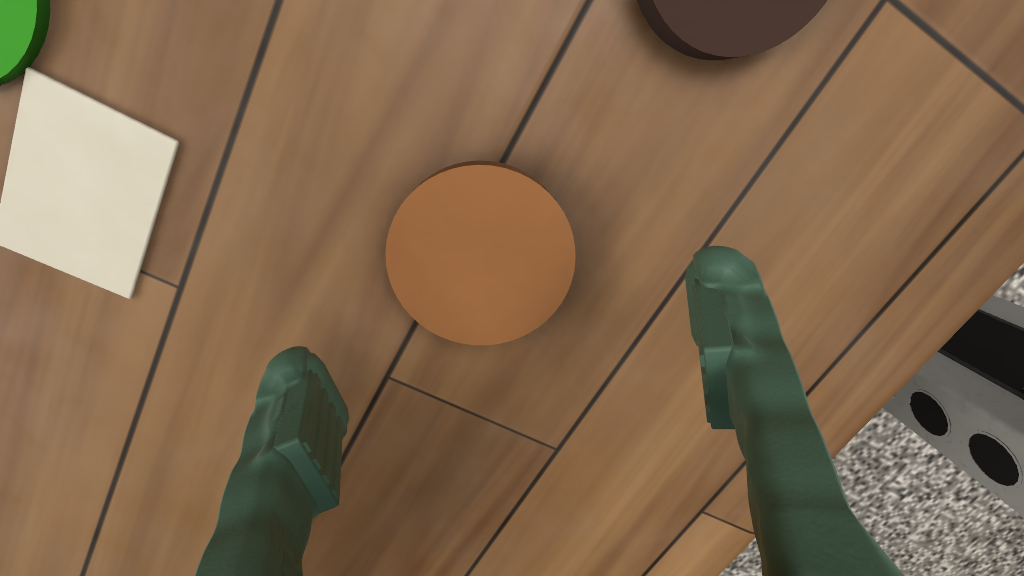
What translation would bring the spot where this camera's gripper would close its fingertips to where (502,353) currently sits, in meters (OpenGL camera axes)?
(-0.002, -0.014, -0.075)

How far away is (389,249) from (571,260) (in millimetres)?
69

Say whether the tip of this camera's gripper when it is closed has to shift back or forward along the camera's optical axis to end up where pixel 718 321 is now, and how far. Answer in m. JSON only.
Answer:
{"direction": "back", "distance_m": 0.036}

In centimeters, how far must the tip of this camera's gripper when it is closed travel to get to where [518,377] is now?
8.4

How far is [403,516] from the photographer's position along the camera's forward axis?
242mm

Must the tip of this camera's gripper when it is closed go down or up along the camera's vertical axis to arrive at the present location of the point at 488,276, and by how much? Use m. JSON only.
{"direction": "up", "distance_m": 0.019}

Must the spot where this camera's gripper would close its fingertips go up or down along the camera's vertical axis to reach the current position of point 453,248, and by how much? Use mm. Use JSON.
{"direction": "up", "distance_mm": 30}

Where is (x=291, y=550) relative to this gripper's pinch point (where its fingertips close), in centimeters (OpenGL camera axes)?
(-4.0, -3.5, 4.4)

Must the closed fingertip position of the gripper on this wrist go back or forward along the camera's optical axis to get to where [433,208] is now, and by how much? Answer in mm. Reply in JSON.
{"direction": "forward", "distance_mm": 37}

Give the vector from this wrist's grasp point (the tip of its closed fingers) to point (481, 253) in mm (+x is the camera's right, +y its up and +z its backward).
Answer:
(-10, 28, -44)

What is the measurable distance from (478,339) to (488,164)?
0.227 feet

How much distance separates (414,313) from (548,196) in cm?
6.9

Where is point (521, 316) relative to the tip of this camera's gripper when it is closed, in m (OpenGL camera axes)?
(0.006, 0.004, -0.054)

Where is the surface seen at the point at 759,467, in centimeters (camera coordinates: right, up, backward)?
(3.6, -2.6, -6.9)

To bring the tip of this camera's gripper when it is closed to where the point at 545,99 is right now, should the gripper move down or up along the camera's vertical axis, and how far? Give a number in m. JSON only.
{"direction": "up", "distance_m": 0.084}

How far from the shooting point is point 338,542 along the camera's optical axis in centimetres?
24.7

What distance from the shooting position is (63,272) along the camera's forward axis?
0.187m

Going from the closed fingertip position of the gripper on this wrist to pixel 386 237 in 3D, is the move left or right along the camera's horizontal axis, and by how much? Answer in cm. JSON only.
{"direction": "left", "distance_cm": 4.8}

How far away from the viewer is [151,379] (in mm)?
206

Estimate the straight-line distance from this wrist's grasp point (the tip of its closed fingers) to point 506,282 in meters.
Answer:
0.052
